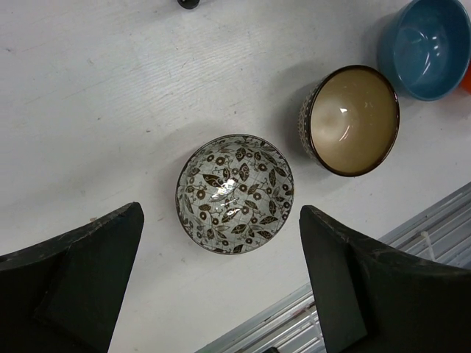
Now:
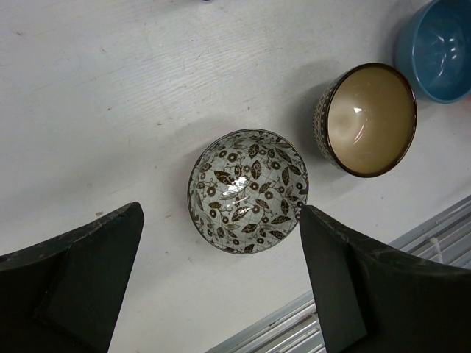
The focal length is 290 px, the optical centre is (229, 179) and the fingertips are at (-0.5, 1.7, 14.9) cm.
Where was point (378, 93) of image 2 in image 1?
[361, 93]
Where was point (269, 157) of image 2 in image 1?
[256, 160]
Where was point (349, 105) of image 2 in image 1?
[334, 106]
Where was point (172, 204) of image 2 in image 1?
[164, 207]
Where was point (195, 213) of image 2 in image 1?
[184, 217]
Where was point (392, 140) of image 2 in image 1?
[376, 139]
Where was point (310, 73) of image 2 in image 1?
[295, 76]
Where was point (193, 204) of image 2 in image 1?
[181, 208]
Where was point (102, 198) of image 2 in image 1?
[95, 204]
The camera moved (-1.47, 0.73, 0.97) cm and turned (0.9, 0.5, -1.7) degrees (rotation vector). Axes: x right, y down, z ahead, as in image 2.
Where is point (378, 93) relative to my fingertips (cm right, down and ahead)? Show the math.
Match in image 1: (361, 93)
Lens distortion: small
With the camera's turn undone = (361, 93) rotated by (-0.9, -0.5, 1.7) degrees = (360, 102)
Parallax in x = 360 - 378 = -18 px
Pixels from centre = 360 - 229 = 131 px
Depth = (focal length * move right - pixels from centre * move ahead) / parallax = (290 * (-1.47) - 131 * 0.97) / (-18) = (-426.3 - 127.07) / (-18) = -553.37 / (-18) = 30.7 cm
Right of the camera: about 15.9 cm
Down from the camera: about -9.3 cm
Offset = (right, down, depth) - fingertips = (15.9, -9.3, 30.7) - (-0.5, 1.7, 14.9) = (16.4, -11.0, 15.8) cm
Between the fingers? no
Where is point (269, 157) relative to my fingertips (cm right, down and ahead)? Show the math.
Match in image 1: (256, 160)
Lens distortion: small
With the camera's turn undone = (256, 160) rotated by (-0.9, -0.5, 1.7) degrees = (254, 165)
Parallax in x = 254 - 269 = -15 px
Pixels from centre = 254 - 229 = 25 px
Depth = (focal length * move right - pixels from centre * move ahead) / parallax = (290 * (-1.47) - 25 * 0.97) / (-15) = (-426.3 - 24.25) / (-15) = -450.55 / (-15) = 30.0 cm
Right of the camera = (x - centre x) * depth / focal length = (269 - 229) * 30.0 / 290 = 4.1 cm
Down from the camera = (y - centre y) * depth / focal length = (157 - 179) * 30.0 / 290 = -2.3 cm
Offset = (right, down, depth) - fingertips = (4.1, -2.3, 30.0) - (-0.5, 1.7, 14.9) = (4.6, -4.0, 15.1) cm
Between the fingers? no
